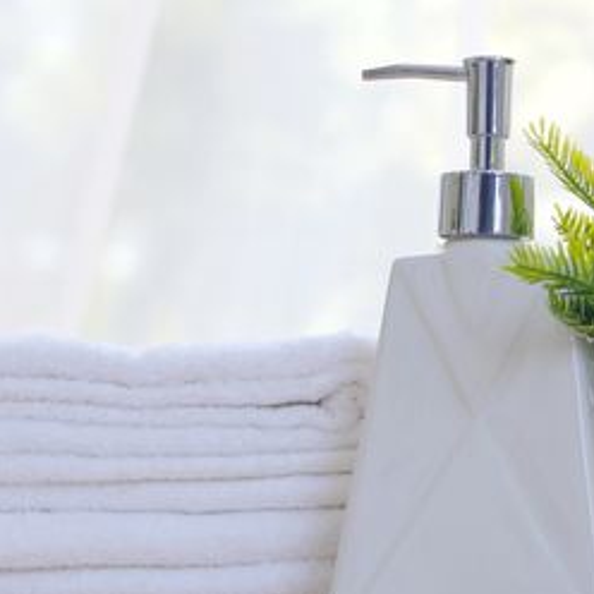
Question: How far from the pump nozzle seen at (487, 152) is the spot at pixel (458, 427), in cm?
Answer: 9.4 cm

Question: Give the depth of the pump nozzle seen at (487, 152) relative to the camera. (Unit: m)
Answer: 0.903 m

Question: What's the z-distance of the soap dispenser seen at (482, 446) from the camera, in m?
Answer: 0.869 m

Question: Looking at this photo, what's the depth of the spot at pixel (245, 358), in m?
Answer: 0.909 m

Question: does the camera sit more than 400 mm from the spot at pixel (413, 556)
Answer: yep

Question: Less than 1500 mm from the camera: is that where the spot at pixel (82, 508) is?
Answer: yep

